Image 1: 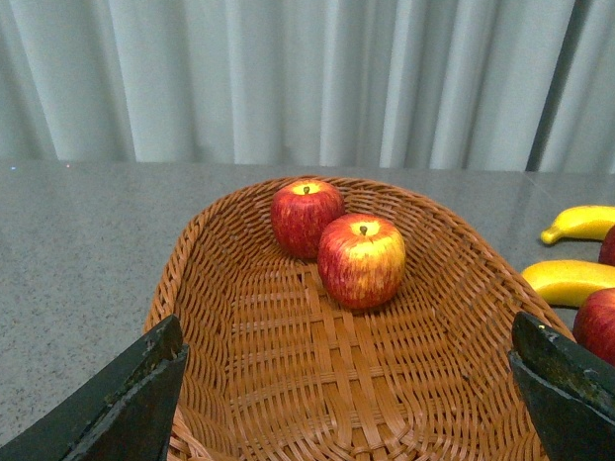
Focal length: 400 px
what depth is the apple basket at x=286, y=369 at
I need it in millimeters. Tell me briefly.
The depth is 264 millimetres.

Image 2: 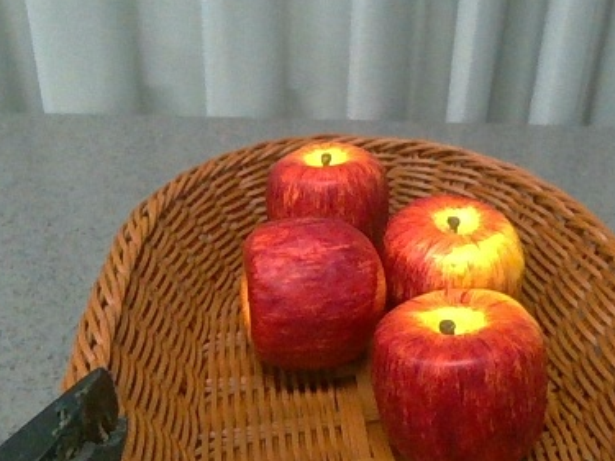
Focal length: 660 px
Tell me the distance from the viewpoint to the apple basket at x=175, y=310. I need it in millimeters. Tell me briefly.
About 316 millimetres from the camera.

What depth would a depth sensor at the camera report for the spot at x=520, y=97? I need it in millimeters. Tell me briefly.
Close to 664 millimetres.

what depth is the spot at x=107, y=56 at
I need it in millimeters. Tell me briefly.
It's about 640 millimetres away.

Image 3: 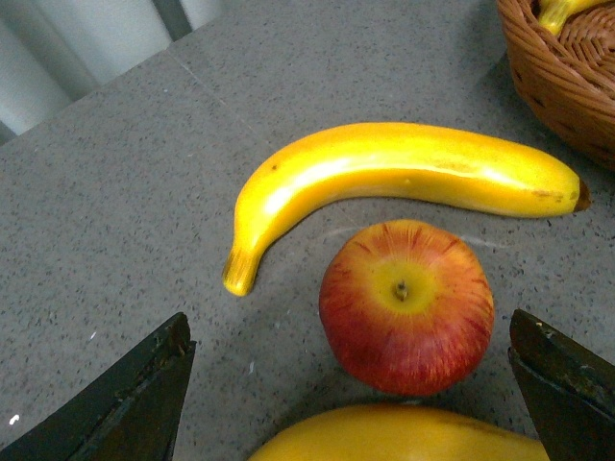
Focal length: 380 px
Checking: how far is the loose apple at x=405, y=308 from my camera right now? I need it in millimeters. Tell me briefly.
The camera is 138 millimetres from the loose apple at x=405, y=308.

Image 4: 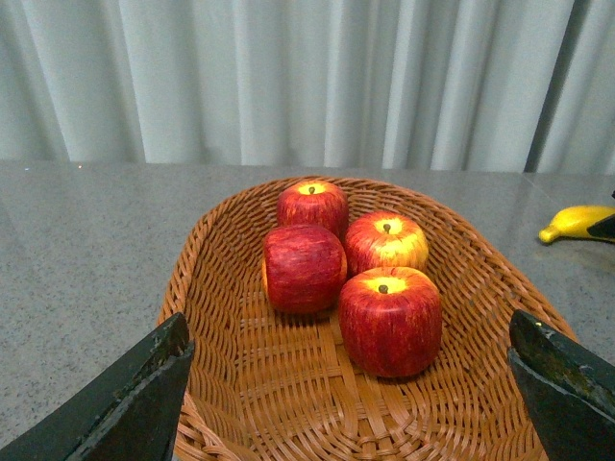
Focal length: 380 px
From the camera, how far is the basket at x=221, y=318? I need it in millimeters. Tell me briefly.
Close to 281 millimetres.

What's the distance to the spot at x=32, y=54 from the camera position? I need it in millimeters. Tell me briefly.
It's about 589 millimetres away.

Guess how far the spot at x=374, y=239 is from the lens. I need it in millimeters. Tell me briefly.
The depth is 295 millimetres.

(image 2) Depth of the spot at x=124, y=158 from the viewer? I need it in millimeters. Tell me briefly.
It's 563 millimetres away.

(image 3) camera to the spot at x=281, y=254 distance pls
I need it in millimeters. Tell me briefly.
It's 224 millimetres away.

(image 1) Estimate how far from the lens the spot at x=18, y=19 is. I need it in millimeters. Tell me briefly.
It's 540 millimetres away.

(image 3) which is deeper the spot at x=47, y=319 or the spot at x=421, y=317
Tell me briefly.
It's the spot at x=47, y=319.

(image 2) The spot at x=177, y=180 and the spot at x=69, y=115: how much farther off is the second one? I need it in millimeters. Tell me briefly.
Approximately 291 millimetres.

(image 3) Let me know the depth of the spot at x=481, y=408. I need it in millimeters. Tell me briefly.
Looks like 173 millimetres.

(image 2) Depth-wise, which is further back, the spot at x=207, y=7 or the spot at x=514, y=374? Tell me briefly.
Farther: the spot at x=207, y=7

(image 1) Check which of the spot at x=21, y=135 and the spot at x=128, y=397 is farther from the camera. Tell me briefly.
The farther one is the spot at x=21, y=135.

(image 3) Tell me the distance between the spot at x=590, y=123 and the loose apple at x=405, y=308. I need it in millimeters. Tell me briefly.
Close to 141 millimetres.

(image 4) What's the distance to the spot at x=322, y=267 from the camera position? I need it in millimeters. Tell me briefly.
It's roughly 276 millimetres from the lens.

